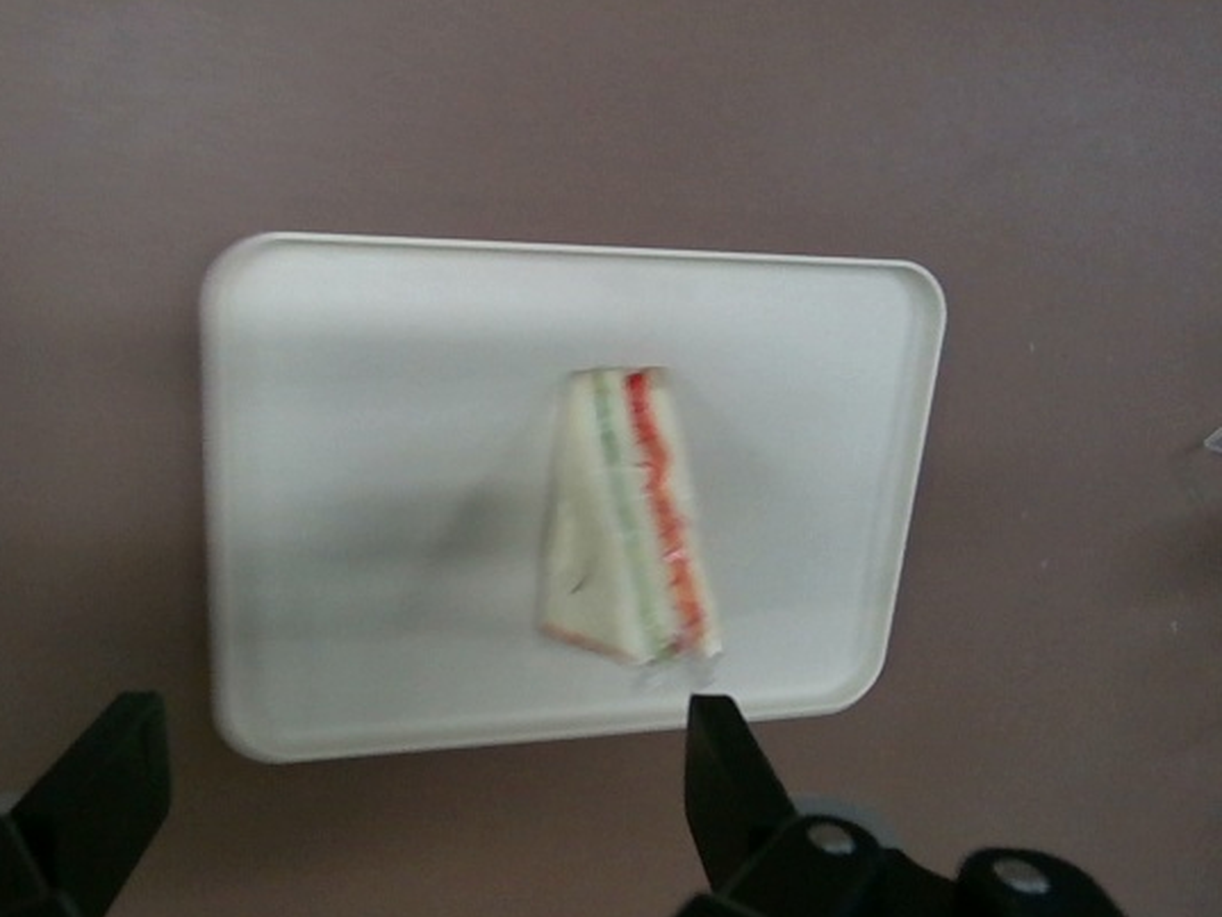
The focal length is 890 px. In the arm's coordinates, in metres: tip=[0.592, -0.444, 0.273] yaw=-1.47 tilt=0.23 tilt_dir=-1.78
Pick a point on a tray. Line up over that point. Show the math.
Tray: at (385, 372)
Going straight down, the gripper lands at: (348, 406)
Offset right in the picture ≈ 0.019 m
Offset up in the picture ≈ 0.015 m
Picture right, in the arm's axes = (cos(yaw), sin(yaw)) = (cos(-1.47), sin(-1.47)) = (0.101, -0.995)
Picture up, in the arm's axes = (-sin(yaw), cos(yaw)) = (0.995, 0.101)
Move = offset right × picture right + offset up × picture up = 0.019 × (0.101, -0.995) + 0.015 × (0.995, 0.101) = (0.017, -0.017) m
Goal = tip + move = (0.592, -0.444) + (0.017, -0.017) = (0.609, -0.461) m
Length of the move = √(0.017² + (-0.017)²) = 0.024 m
Lined up before the move (within 0.02 m)? 0.024 ≥ 0.02, so no
